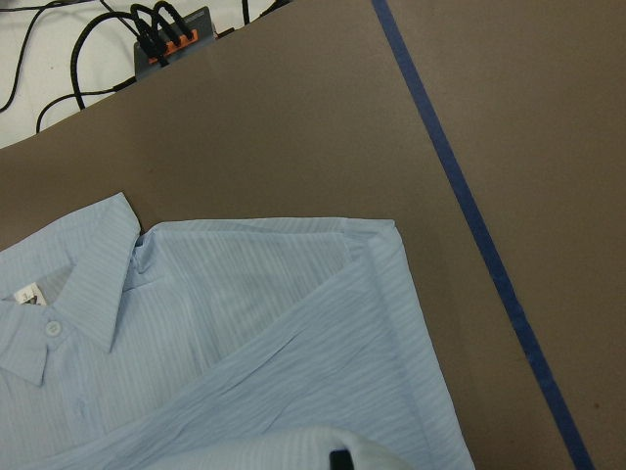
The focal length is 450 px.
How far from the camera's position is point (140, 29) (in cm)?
41.2

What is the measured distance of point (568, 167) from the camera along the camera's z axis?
296 mm

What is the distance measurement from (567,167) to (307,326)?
203 mm

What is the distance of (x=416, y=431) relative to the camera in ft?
0.933

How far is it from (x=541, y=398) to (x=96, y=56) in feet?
1.819

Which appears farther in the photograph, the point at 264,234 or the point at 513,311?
the point at 264,234

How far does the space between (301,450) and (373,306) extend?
150 millimetres

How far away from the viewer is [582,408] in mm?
274

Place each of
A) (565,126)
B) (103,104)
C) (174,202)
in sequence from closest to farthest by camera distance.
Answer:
1. (565,126)
2. (174,202)
3. (103,104)

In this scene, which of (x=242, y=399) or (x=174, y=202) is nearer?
(x=242, y=399)

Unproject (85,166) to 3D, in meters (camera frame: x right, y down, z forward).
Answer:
(-0.193, -0.056, 0.382)

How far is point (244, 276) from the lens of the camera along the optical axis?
13.17 inches

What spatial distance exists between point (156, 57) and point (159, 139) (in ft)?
0.344

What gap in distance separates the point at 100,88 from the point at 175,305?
310 mm

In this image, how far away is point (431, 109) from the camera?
0.322 m

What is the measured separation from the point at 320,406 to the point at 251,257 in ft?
0.379

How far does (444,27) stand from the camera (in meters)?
0.328

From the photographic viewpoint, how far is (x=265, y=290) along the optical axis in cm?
32.9

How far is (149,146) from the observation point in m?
0.371

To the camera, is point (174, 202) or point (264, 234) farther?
point (174, 202)

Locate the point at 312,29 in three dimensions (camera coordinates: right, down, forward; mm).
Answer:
(-1, -158, 352)

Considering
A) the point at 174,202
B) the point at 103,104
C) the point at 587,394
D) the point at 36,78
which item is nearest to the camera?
the point at 587,394

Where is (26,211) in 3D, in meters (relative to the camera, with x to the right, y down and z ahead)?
(-0.248, -0.019, 0.389)
